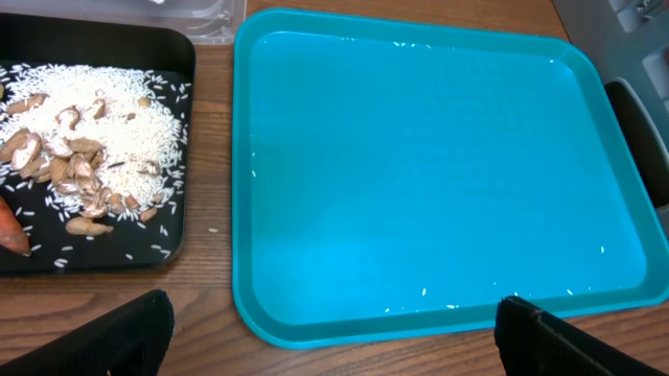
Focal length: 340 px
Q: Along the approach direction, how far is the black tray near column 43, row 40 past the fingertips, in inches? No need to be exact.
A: 8 in.
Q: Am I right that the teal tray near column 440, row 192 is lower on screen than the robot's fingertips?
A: No.
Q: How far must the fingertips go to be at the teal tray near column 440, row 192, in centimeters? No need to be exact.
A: 24 cm.
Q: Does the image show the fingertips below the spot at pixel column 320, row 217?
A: Yes.
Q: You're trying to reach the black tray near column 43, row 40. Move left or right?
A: Left.
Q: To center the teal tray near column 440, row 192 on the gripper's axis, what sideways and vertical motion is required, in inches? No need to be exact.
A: Right 4 in, down 3 in.
